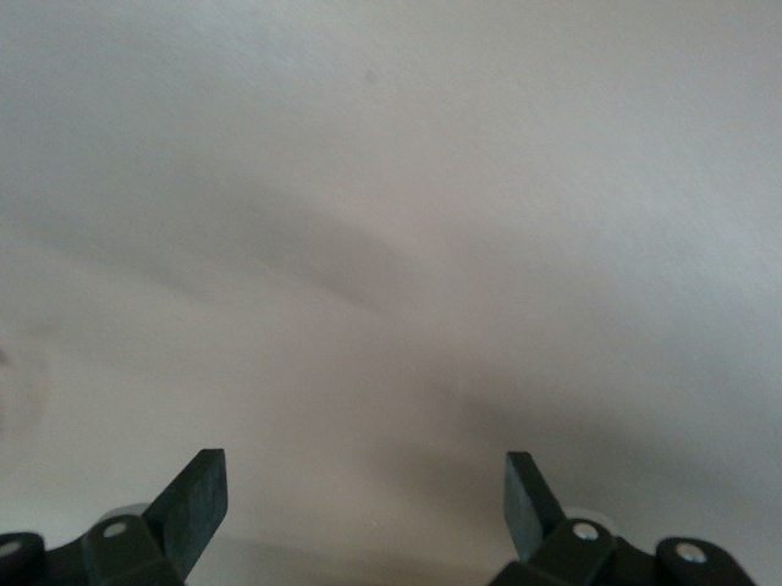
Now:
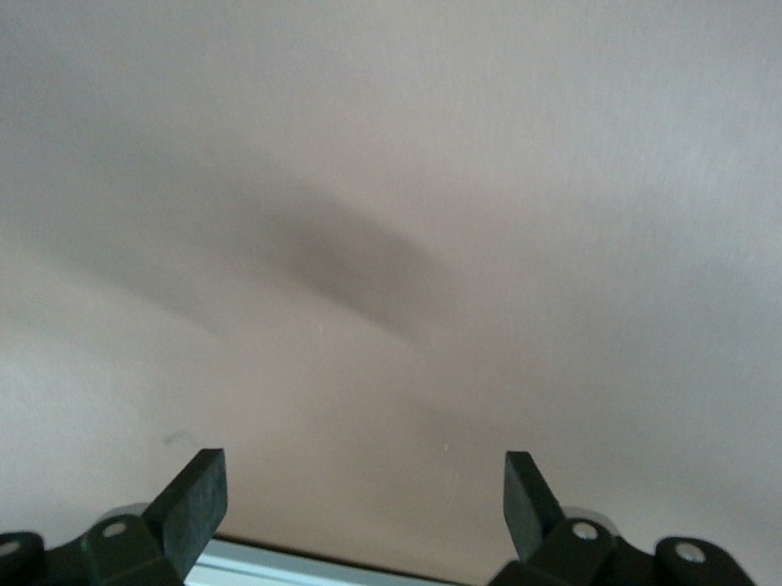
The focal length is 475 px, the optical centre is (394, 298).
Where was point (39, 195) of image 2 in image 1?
[188, 450]
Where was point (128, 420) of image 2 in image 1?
out of view
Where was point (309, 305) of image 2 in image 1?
[367, 514]
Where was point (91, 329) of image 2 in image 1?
hidden
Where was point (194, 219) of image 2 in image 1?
[290, 463]
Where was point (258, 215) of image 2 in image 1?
[333, 461]
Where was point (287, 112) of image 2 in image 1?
[353, 406]
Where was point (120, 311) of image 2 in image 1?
[234, 518]
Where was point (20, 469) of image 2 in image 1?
out of view
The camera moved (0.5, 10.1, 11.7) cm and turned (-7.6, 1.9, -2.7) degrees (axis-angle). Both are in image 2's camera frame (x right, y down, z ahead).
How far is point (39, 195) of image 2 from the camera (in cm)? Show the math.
In image 1: (188, 450)
Lens distortion: small
Without the rotation = (188, 450) rotated by (7.6, -1.9, 2.7) degrees = (170, 375)
Shift in y = 375 - 195 = 180 px
Pixels from centre = 375 - 298 = 77 px
Depth = (focal length * move down - pixels from centre * move ahead) / shift = (475 * 10.1 - 77 * 11.7) / 180 = (4797.5 - 900.9) / 180 = 3896.6 / 180 = 21.6 cm
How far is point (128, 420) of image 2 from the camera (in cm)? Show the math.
In image 1: out of view, so can't triangulate
Estimated depth: about 27.1 cm
